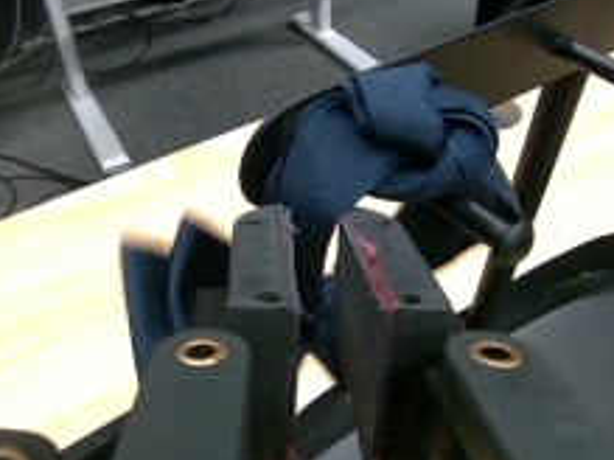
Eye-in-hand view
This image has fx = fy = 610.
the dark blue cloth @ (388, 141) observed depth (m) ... 0.10
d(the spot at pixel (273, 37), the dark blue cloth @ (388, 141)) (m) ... 1.81
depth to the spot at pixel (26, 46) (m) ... 1.73
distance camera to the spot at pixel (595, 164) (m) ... 0.41
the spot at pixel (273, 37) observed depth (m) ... 1.82
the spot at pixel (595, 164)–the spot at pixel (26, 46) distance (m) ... 1.74
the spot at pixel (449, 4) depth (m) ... 2.02
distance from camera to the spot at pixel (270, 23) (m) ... 1.88
